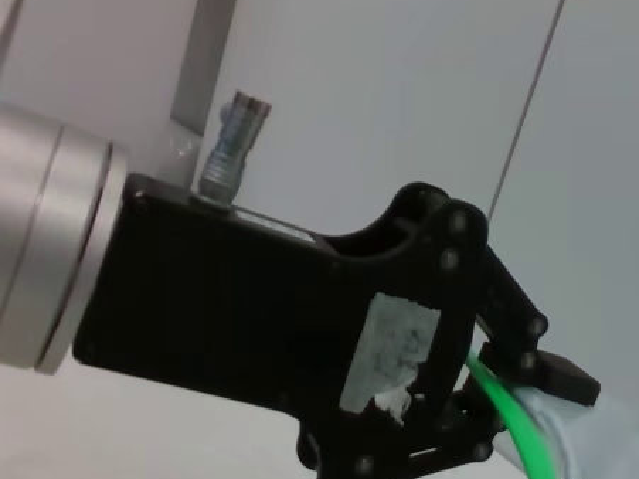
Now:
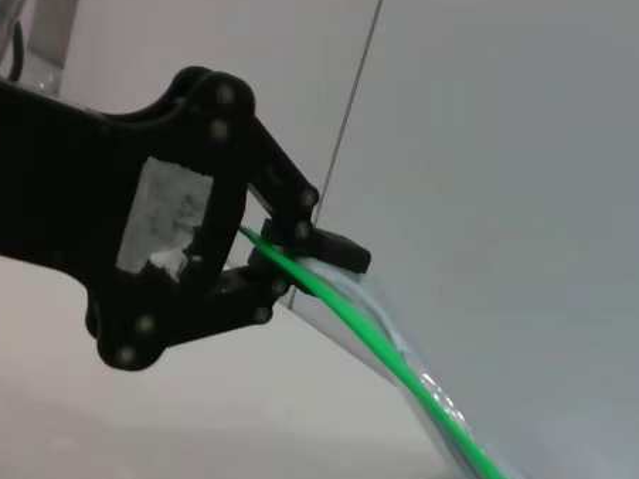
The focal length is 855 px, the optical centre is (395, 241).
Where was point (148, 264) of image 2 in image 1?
[371, 405]
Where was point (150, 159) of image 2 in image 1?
[379, 294]
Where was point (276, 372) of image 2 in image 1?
hidden
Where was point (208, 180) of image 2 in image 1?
[436, 314]
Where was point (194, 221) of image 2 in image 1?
[419, 357]
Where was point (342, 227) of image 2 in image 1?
hidden
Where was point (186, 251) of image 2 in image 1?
[409, 389]
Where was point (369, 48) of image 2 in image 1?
[524, 123]
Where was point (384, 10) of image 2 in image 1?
[541, 84]
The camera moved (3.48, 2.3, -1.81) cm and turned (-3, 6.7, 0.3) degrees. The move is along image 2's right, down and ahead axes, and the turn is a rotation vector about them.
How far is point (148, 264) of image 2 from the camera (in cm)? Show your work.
In image 1: (371, 405)
Lens distortion: small
Corrected for the turn = (371, 405) rotated by (3, -6.7, -0.3) degrees = (272, 361)
Parallax in x = 272 − 148 = 124 px
Pixels from centre = 272 − 395 = -123 px
Depth = (focal length × move right − pixels from centre × move ahead) ÷ parallax = (855 × 3.48 − (-123) × (-1.81)) ÷ 124 = (2975.4 − 222.63) ÷ 124 = 2752.77 ÷ 124 = 22.2 cm
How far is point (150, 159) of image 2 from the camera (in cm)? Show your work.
In image 1: (379, 294)
Lens distortion: small
Corrected for the turn = (379, 294) rotated by (3, -6.7, -0.3) degrees = (279, 250)
Parallax in x = 279 − 150 = 129 px
Pixels from centre = 279 − 395 = -116 px
Depth = (focal length × move right − pixels from centre × move ahead) ÷ parallax = (855 × 3.48 − (-116) × (-1.81)) ÷ 129 = (2975.4 − 209.96) ÷ 129 = 2765.44 ÷ 129 = 21.4 cm
